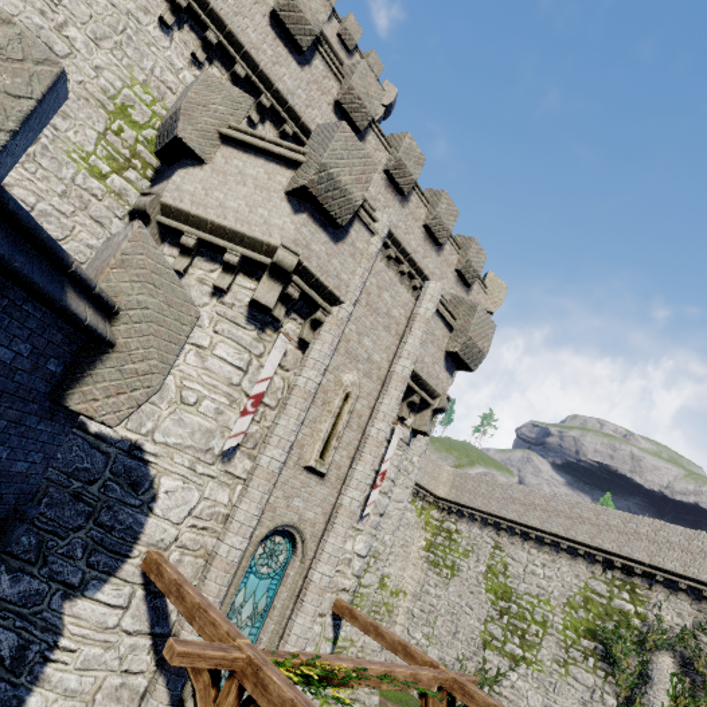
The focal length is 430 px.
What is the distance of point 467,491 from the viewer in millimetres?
33943

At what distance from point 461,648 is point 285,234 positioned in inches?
1224

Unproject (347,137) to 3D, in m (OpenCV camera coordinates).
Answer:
(-0.17, -4.73, 9.78)

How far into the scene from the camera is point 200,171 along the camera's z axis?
9801mm

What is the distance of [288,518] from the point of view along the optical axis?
10.1 metres

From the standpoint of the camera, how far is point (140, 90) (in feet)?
35.2

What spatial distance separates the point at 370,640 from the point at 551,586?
1664cm

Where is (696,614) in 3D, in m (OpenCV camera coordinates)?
(18.15, 13.97, 23.56)

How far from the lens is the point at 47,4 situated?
366 inches

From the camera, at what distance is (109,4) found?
1019 cm

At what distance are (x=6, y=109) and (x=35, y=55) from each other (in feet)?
1.19

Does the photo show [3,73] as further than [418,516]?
No

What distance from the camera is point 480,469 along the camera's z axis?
74796 mm

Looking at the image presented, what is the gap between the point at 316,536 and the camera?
10.7 metres

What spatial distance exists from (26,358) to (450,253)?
18.6 meters

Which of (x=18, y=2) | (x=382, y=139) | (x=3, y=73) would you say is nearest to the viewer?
(x=3, y=73)

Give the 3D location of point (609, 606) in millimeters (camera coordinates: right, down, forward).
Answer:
(14962, 14973, 25717)

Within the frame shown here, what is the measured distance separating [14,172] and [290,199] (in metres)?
5.90

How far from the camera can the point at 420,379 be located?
12929mm

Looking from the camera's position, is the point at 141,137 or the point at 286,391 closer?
the point at 286,391

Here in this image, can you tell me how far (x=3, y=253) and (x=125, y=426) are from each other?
596 centimetres

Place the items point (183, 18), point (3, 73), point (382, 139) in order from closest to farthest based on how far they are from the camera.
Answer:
point (3, 73)
point (183, 18)
point (382, 139)

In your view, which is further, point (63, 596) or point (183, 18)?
point (183, 18)
